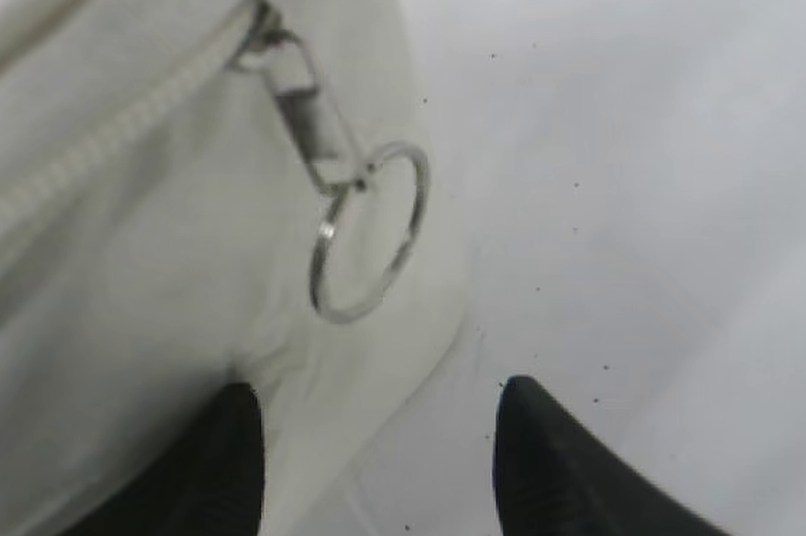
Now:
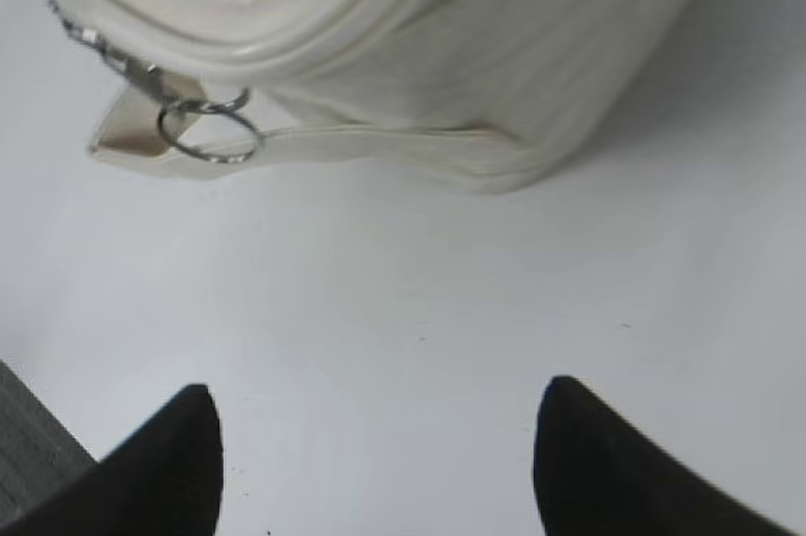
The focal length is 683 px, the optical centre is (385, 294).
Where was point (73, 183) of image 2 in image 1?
out of view
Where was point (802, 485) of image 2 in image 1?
out of view
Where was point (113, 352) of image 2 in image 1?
out of view
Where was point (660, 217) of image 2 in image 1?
out of view
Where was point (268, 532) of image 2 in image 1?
out of view
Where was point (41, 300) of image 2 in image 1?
out of view
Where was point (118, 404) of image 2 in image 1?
out of view
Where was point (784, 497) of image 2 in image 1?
out of view
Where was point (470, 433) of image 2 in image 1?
out of view
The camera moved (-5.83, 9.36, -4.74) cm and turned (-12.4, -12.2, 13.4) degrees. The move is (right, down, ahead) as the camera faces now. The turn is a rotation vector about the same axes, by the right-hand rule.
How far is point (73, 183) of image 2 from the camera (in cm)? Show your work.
Same point in image 1: out of view, so can't triangulate
Estimated depth ~ 33.0 cm
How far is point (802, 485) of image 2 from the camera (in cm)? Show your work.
Same point in image 1: out of view, so can't triangulate
Estimated depth ~ 20.0 cm
